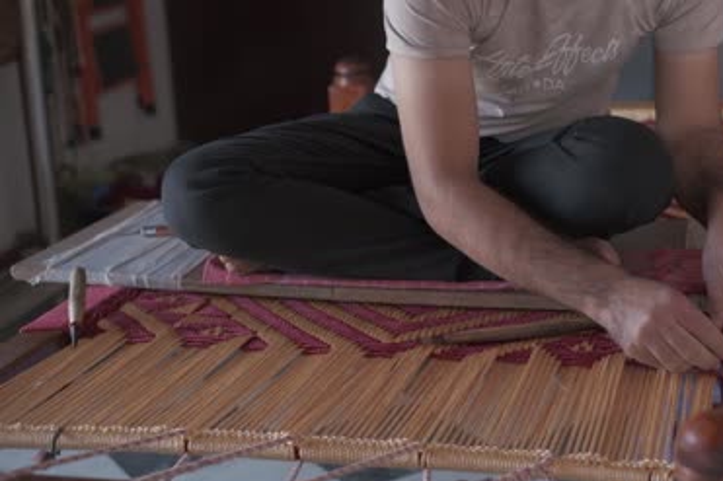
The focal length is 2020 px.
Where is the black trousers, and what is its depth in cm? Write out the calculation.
Location: (377, 201)
Edge pixels: (162, 201), (669, 178)
Size in the image = √((669 - 162)² + (201 - 178)²) = 508 px
Real size ≈ 65.0 cm
Depth = focal length × real size / size in the image = 2020 × 65.0 / 508 = 258.5 cm
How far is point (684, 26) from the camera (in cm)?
262.8
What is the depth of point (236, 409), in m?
2.27
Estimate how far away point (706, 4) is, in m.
2.63
